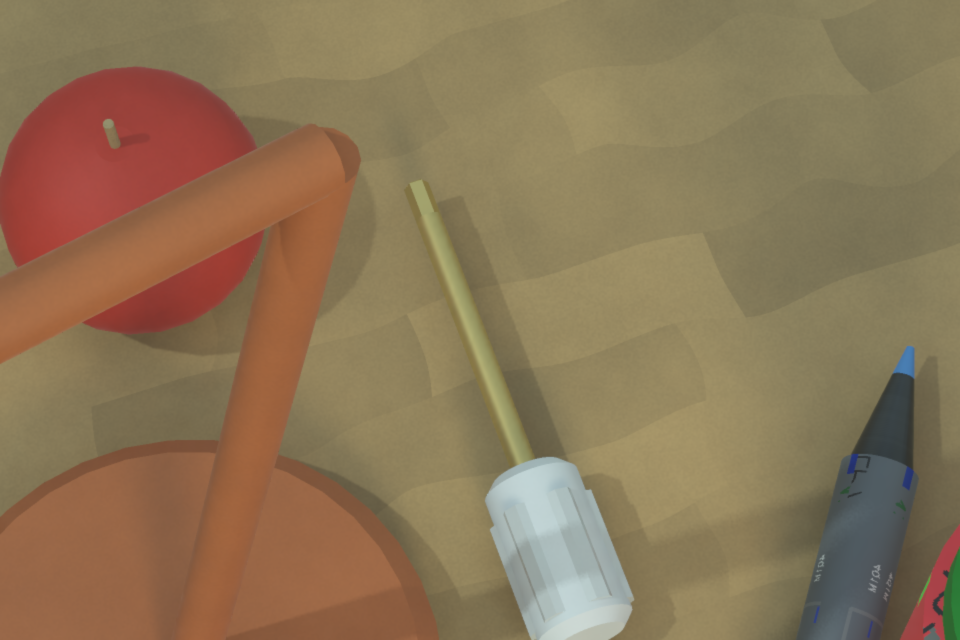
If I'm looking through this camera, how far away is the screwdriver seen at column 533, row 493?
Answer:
It's roughly 23.3 inches from the lens.
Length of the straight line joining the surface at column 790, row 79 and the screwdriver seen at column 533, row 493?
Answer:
5.6 inches or so.
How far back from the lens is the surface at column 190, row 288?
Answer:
The surface at column 190, row 288 sits about 23.6 inches away.
